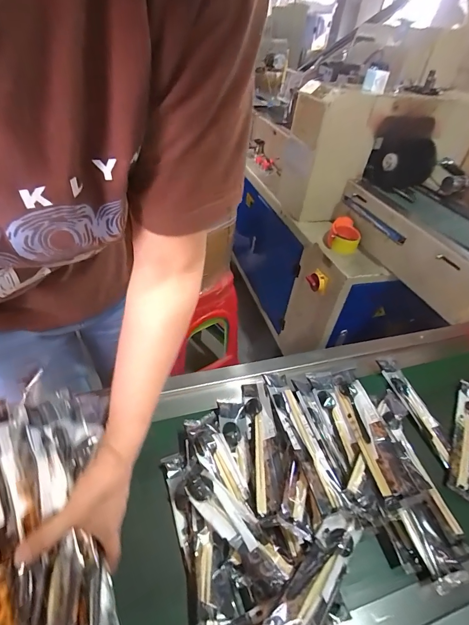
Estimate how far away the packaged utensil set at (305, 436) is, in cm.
52.4
